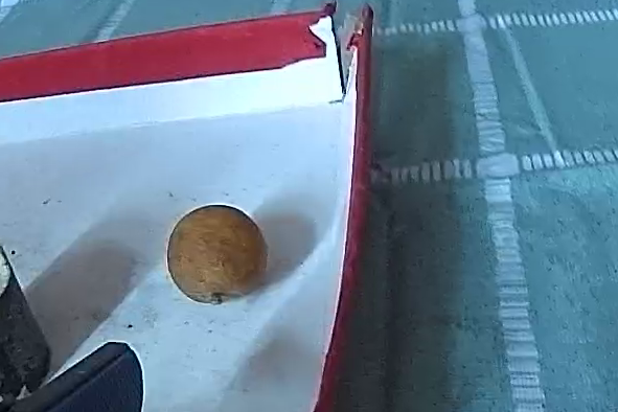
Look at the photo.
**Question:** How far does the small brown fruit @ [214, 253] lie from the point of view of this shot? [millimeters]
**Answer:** 193 millimeters

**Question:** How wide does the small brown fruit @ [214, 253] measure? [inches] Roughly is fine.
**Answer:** 1 inch

